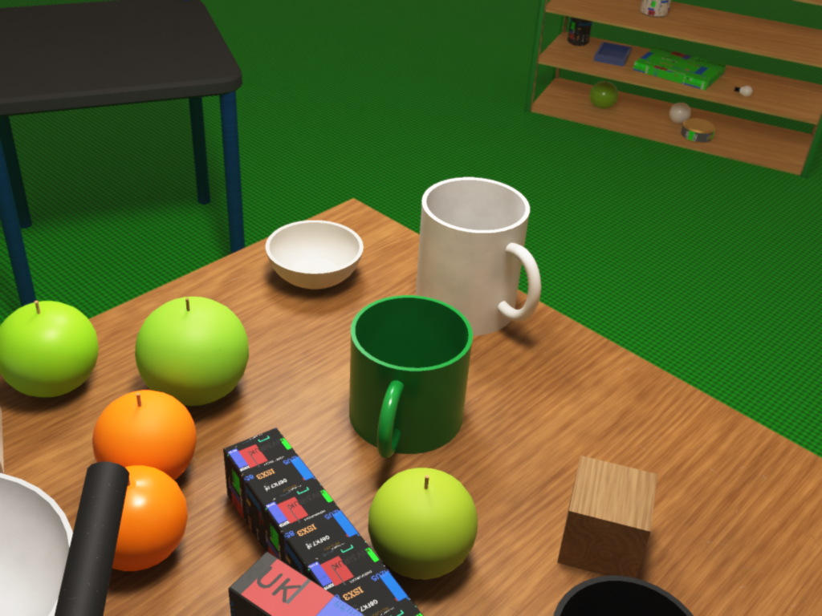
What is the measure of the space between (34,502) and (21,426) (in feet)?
0.38

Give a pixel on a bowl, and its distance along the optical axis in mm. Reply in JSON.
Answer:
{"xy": [314, 253], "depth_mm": 867}

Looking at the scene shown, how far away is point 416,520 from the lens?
1.826 feet

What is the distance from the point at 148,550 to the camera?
1.831 feet

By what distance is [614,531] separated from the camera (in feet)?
1.90

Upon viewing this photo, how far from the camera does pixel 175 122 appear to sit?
96.09 inches

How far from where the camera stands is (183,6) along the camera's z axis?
182.0 cm

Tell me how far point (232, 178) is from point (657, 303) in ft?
2.87

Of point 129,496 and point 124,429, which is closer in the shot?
point 129,496

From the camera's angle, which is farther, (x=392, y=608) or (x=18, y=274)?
(x=18, y=274)

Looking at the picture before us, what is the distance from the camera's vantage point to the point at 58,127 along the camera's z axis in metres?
2.38

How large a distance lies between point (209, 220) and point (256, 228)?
0.11 m

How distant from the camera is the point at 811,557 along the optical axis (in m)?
0.62

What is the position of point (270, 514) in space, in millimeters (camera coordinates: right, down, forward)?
(-84, 124, 570)

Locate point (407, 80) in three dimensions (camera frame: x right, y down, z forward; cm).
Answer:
(-1.0, -65.8, 273.4)

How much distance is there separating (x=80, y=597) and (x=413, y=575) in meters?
0.20

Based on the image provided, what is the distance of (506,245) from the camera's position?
747 mm

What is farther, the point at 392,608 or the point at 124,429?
the point at 124,429
